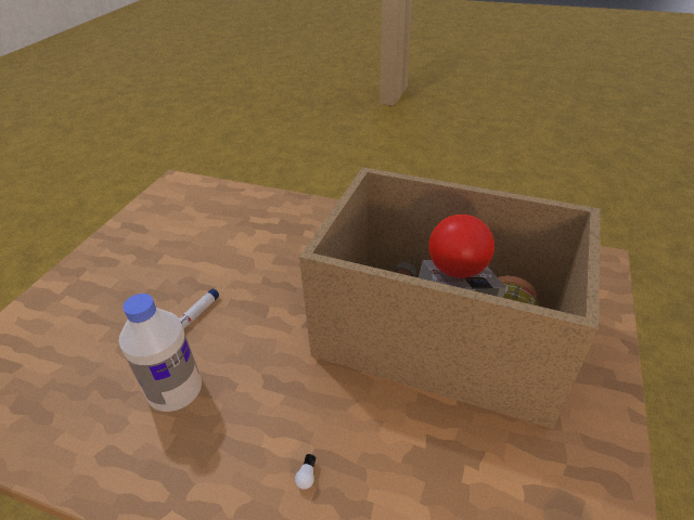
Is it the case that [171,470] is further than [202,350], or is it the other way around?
[202,350]

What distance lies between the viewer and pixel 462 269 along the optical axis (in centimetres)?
55.9

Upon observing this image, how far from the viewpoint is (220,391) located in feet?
2.004

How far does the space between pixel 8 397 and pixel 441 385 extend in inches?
20.89

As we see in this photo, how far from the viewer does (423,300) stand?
1.671 feet

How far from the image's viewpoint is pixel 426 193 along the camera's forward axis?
0.653 m

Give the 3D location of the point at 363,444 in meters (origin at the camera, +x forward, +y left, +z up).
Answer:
(0.553, -0.019, -0.206)

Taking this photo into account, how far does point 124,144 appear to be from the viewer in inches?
96.08

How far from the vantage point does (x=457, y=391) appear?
0.582m

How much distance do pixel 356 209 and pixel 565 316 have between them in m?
0.297

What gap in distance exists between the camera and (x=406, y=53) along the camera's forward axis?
269.3 cm

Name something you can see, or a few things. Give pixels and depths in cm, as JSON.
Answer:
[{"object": "bulb", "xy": [306, 472], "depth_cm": 51.1}, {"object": "bottle", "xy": [158, 354], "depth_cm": 52.9}, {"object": "marker", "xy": [198, 308], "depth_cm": 70.1}]

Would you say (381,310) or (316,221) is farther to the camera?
(316,221)

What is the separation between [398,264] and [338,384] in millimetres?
201

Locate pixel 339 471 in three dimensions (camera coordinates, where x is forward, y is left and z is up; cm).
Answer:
(53.0, 0.8, -22.6)

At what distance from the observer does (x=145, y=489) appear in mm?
522

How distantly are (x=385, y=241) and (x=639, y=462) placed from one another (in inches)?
15.95

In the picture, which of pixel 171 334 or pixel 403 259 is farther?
pixel 403 259
